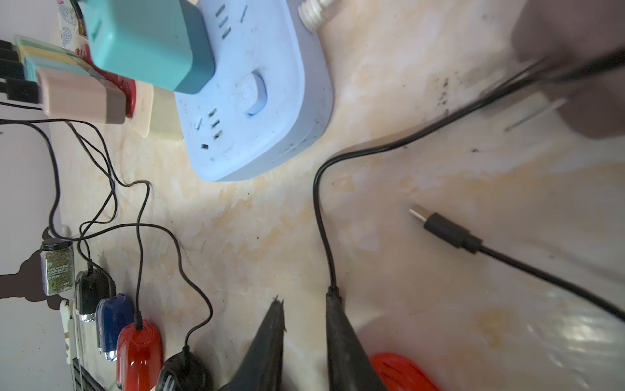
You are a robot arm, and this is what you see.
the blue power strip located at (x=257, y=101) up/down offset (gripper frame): Up: 0.076 m
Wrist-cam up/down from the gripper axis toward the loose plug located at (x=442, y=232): Up
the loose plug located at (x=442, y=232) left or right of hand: Right
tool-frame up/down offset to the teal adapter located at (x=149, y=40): Up: 0.099 m
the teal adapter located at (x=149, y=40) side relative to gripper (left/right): Left
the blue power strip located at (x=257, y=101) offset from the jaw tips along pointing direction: 0.044 m
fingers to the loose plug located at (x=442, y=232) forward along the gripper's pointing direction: 0.007 m
